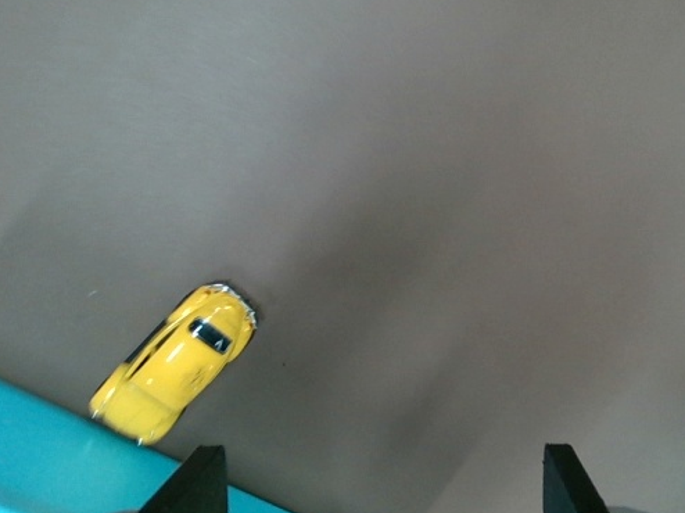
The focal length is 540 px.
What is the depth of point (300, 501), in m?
0.382
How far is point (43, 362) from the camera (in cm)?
31.9
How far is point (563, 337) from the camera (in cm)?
41.0
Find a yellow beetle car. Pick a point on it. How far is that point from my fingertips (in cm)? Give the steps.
Where the fingertips would meet: pixel (386, 454), depth ≈ 16.4 cm
Yellow beetle car: pixel (146, 394), depth ≈ 31.5 cm
Ahead = object depth - fingertip depth = 31.5 - 16.4 = 15.1 cm
Right of the fingertips ≈ -15.1 cm
Down from the fingertips ≈ 2.2 cm
Straight-line distance = √(ahead² + right² + down²) = √(15.1² + (-15.1)² + 2.2²) = 21.5 cm
